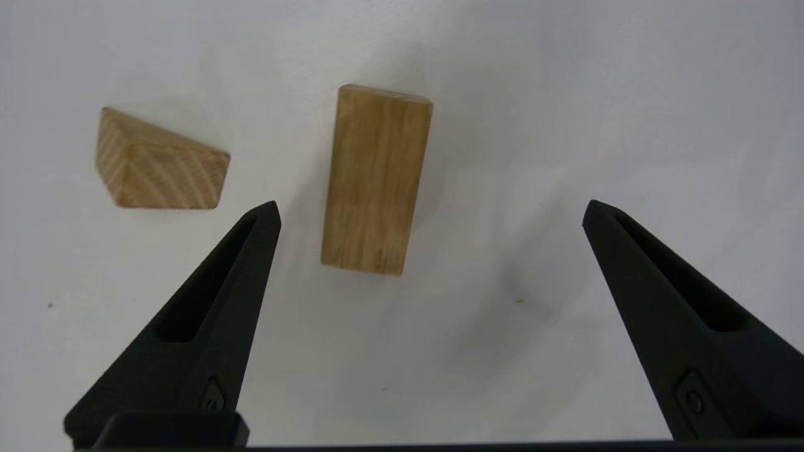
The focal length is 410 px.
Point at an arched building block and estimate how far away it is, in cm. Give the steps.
Pixel: (377, 179)
Endpoints: (359, 270), (387, 90)
Apparent size = sqrt((387 - 359)^2 + (270 - 90)^2) = 182 px
Actual size ≈ 6.0 cm
Depth = focal length * actual size / apparent size = 410 * 6.0 / 182 = 13.5 cm
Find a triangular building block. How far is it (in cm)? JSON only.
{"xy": [157, 160], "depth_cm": 13.8}
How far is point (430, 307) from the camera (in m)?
0.18
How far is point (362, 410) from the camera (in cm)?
20.5
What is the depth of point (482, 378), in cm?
19.8
